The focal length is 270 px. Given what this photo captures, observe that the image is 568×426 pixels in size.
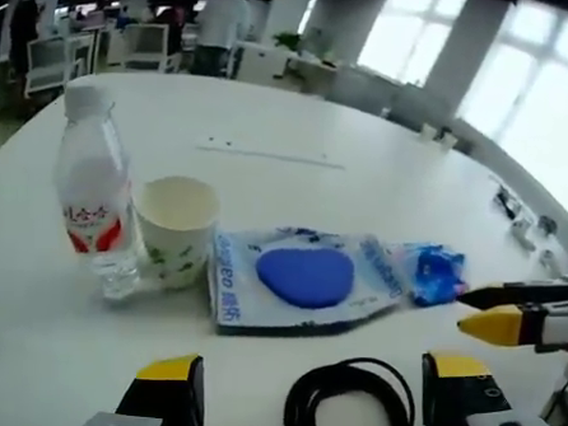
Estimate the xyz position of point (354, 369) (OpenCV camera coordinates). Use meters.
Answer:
(0.061, 0.136, 0.202)

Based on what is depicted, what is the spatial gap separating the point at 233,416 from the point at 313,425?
2.41 inches

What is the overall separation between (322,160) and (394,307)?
335mm

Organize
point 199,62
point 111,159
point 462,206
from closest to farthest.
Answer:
point 111,159 → point 462,206 → point 199,62

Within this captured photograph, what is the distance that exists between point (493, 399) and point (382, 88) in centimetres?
244.2

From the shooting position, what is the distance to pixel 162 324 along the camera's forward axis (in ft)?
0.641

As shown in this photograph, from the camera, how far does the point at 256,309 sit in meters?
0.225

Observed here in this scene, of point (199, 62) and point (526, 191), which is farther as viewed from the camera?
point (199, 62)

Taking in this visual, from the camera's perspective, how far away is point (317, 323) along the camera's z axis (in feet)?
0.733

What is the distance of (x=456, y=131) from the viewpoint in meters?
2.308

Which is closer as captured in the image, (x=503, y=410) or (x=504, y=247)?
(x=503, y=410)

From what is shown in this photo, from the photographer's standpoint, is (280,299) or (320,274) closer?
(280,299)

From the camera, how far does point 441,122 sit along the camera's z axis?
2.152m

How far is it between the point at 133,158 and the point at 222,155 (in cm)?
14.9

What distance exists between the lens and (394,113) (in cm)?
207.5

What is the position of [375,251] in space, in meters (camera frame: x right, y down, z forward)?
(0.113, 0.046, 0.320)

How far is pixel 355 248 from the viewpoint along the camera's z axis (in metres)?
0.325

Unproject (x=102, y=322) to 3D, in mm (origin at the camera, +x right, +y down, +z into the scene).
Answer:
(-156, 86, 177)

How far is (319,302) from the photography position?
24.7 centimetres

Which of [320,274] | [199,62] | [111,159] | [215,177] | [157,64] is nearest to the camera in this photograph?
[111,159]

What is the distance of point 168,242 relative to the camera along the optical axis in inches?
7.18

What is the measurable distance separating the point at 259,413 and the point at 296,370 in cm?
5.1

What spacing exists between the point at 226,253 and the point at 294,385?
13.5cm
